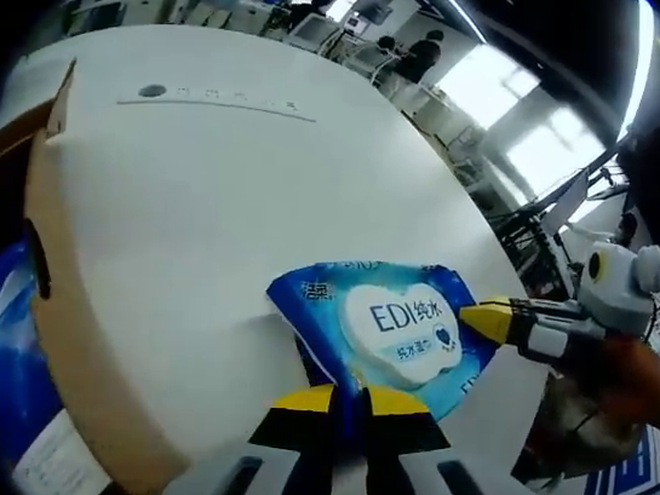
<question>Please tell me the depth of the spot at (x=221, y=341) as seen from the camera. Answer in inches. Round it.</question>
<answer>It's 5 inches away.</answer>
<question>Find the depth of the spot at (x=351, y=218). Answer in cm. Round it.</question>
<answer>Close to 27 centimetres.</answer>
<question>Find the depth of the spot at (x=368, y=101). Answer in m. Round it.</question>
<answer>Estimated at 0.61 metres.</answer>
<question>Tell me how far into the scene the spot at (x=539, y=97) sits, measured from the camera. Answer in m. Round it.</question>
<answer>Roughly 2.49 metres from the viewpoint.</answer>
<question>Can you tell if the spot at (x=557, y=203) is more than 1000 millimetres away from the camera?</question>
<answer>no</answer>
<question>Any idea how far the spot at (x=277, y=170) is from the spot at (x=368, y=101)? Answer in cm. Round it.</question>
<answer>My estimate is 50 centimetres.</answer>
